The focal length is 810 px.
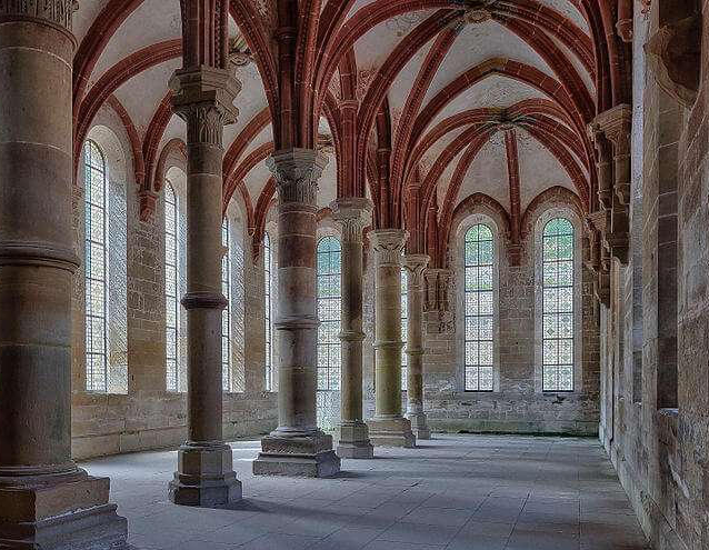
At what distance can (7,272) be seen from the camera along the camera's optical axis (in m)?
5.73

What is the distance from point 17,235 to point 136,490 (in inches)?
207

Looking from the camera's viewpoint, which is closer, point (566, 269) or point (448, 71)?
point (448, 71)

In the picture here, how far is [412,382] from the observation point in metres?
21.0

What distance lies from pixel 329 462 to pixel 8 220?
7.06 meters

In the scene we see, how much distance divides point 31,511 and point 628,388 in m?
7.20

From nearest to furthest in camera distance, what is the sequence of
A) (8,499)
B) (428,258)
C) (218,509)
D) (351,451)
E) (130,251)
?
(8,499), (218,509), (351,451), (130,251), (428,258)

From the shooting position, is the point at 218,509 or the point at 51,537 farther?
the point at 218,509

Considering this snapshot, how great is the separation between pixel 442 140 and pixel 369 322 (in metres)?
7.07

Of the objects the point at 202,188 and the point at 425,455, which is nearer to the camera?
the point at 202,188

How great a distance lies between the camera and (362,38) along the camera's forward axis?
1554 cm

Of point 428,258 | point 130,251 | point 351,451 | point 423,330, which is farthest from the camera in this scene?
point 423,330

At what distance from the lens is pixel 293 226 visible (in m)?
11.9

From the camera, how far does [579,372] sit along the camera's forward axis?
968 inches

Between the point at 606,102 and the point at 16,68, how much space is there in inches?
332

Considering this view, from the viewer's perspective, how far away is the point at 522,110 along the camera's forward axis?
21816 millimetres

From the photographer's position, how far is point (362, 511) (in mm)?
8542

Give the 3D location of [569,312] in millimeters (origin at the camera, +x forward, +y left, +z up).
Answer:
(25140, -6617, -1161)

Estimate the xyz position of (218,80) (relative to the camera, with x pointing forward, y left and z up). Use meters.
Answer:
(9.41, 1.60, 2.29)

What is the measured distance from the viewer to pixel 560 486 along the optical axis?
1105 centimetres

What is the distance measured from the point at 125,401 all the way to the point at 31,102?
1163 cm

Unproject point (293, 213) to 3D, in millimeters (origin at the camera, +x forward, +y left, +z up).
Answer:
(11923, 899, 906)

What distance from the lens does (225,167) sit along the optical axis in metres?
20.8
